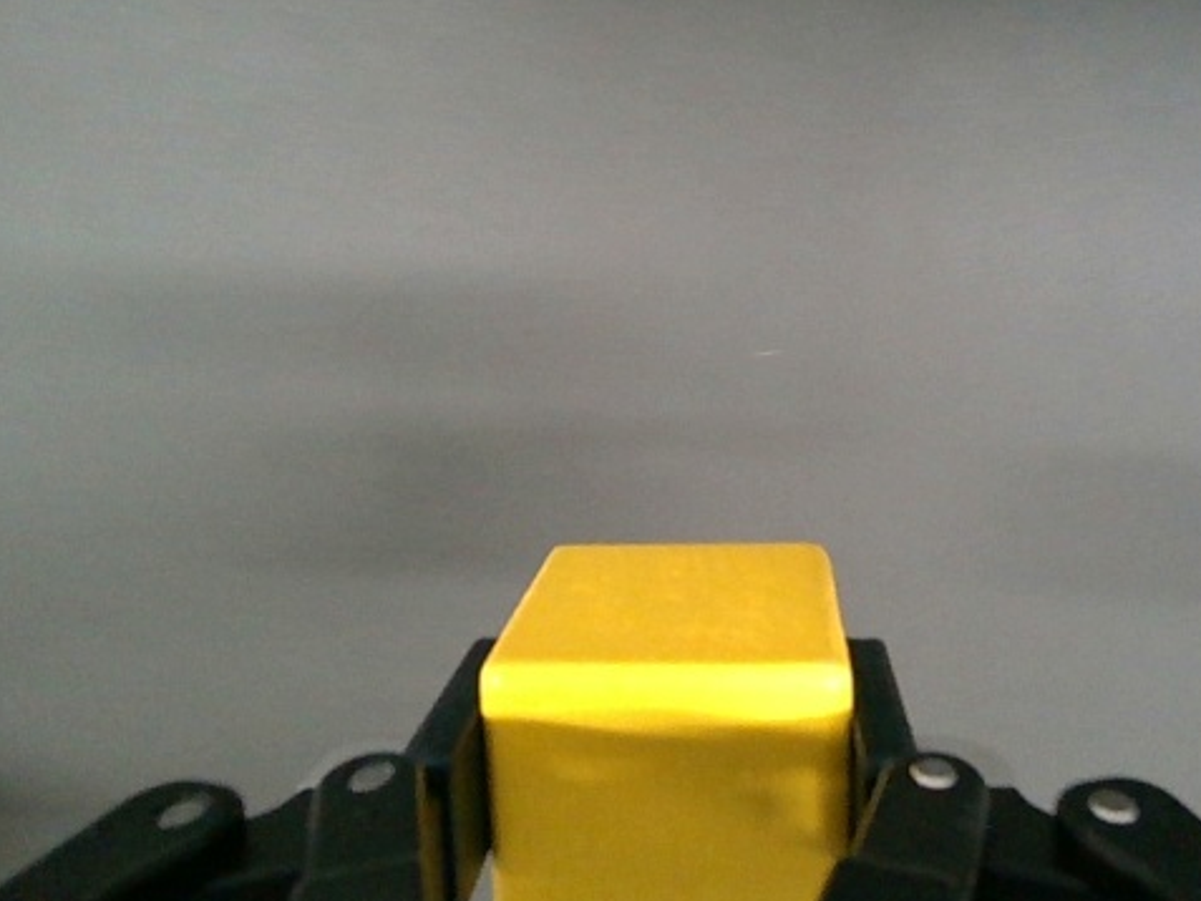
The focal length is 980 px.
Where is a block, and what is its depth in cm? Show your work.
Location: (668, 693)
Endpoints: (489, 751), (847, 751)
Span in pixels = 847 - 489 = 358 px
Real span: about 4.6 cm
Distance from the camera = focal length * real span / span in pixels = 980 * 4.6 / 358 = 12.6 cm
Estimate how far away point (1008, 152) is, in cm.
34.6
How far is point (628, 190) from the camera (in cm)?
35.5
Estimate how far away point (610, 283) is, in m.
0.363
